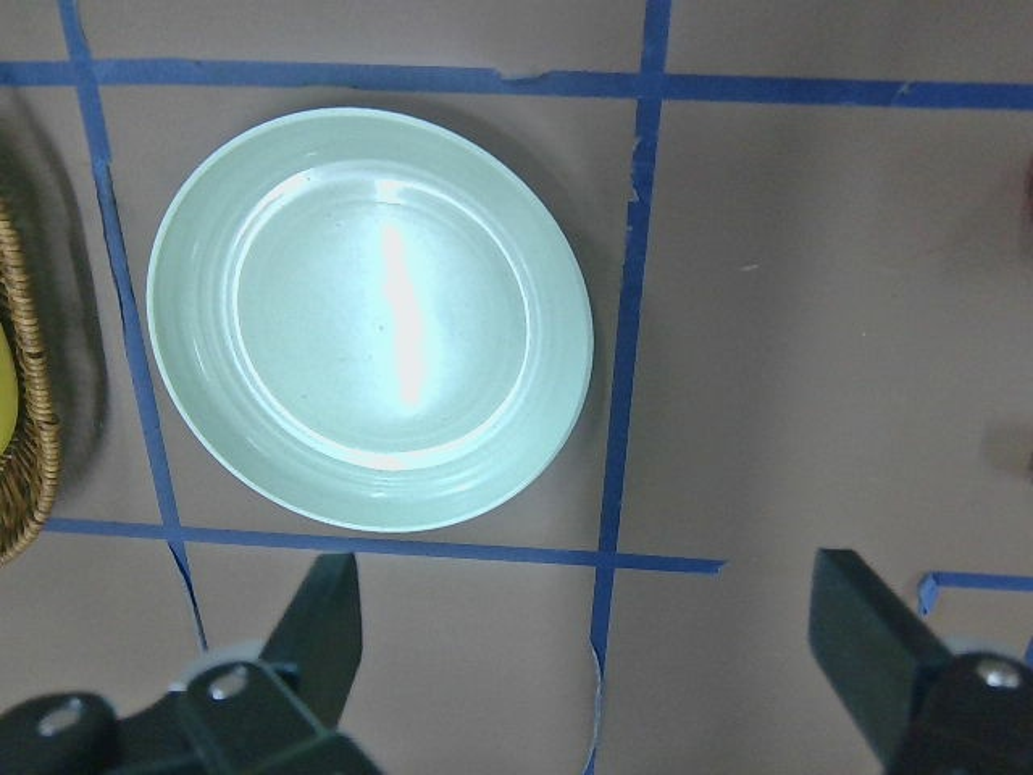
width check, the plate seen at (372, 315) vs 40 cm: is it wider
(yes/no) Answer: No.
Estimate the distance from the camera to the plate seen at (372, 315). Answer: 34.7 cm.
